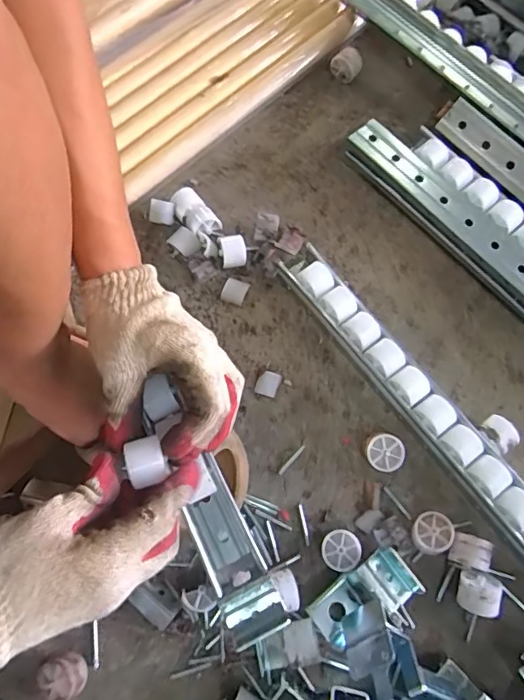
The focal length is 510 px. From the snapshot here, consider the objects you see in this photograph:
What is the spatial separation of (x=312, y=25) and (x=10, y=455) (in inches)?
25.32

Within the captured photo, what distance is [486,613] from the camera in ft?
1.411

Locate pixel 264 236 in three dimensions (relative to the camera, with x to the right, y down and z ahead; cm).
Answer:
(0.2, -12.7, 57.2)

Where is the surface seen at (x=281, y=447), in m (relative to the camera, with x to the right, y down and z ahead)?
(0.019, 0.099, 0.511)

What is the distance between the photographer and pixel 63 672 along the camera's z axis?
0.420m

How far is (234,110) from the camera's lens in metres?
0.628

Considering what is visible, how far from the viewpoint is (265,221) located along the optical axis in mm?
578

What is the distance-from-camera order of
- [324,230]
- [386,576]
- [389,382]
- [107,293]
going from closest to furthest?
[107,293] → [386,576] → [389,382] → [324,230]

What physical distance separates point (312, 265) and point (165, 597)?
0.348m

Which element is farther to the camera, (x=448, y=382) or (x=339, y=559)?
(x=448, y=382)

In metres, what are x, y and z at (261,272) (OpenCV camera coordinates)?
(0.000, -0.087, 0.567)

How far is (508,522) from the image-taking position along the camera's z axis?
453 millimetres

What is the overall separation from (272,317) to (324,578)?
264mm

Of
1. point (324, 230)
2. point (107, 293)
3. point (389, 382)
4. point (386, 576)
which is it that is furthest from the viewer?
point (324, 230)

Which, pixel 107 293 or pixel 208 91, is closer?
pixel 107 293

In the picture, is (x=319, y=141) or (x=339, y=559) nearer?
(x=339, y=559)

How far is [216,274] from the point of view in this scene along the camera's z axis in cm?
57.0

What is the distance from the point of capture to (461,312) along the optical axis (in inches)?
21.65

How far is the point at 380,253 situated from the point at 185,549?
375 mm

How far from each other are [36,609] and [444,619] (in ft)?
1.159

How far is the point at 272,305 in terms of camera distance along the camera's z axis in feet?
1.831

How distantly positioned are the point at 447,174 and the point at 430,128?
2.93 inches

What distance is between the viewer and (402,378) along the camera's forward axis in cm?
48.9
